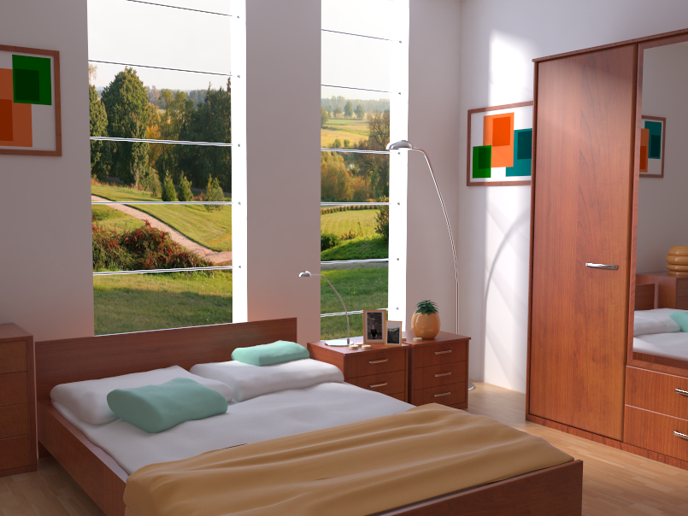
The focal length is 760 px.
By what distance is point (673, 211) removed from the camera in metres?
3.50

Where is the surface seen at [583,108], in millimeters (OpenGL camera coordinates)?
(1214, 757, -3882)

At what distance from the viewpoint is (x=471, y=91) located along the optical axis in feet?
17.0

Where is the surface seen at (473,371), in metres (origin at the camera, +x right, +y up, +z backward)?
(0.90, -0.78, -5.25)

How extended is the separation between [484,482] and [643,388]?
153 centimetres

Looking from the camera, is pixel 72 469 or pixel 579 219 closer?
pixel 72 469

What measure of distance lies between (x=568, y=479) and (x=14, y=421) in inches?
92.2

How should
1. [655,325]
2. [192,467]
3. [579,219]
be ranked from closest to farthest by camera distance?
1. [192,467]
2. [655,325]
3. [579,219]

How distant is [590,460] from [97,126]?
4355mm

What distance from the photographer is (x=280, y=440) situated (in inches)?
109

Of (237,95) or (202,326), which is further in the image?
(237,95)

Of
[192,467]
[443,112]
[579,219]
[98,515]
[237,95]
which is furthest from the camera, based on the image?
[443,112]

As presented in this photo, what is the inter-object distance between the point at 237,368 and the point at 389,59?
4021mm

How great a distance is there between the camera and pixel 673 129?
348cm

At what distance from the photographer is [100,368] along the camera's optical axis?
12.1ft

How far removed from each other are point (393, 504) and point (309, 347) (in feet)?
6.55

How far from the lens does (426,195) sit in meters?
5.14

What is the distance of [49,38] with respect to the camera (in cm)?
370

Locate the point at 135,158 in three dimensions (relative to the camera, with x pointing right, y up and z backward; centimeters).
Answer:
(-169, 80, -610)

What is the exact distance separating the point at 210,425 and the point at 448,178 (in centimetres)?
283

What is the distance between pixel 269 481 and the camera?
7.93 ft

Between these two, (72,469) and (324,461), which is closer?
(324,461)

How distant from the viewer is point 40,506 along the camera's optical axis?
2996 mm
